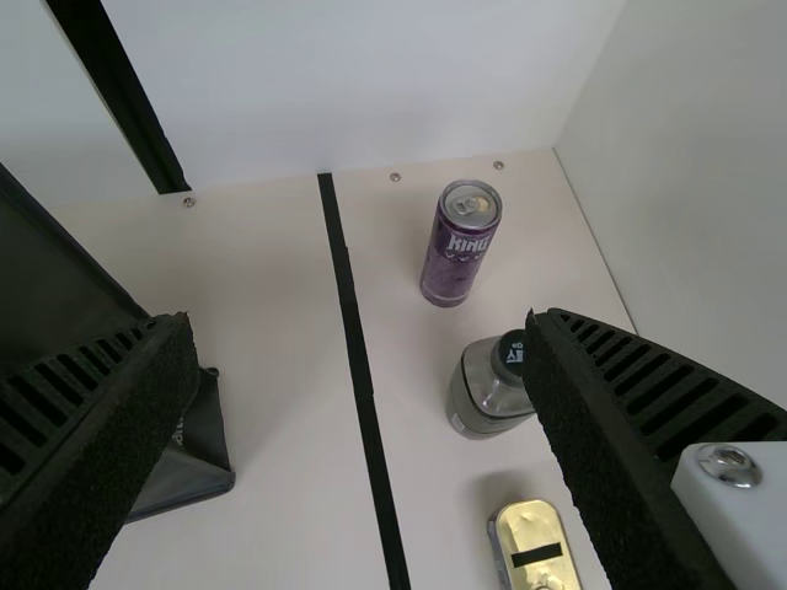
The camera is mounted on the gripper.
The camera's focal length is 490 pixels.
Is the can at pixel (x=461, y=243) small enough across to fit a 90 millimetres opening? Yes
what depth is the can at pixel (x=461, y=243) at 423 millimetres
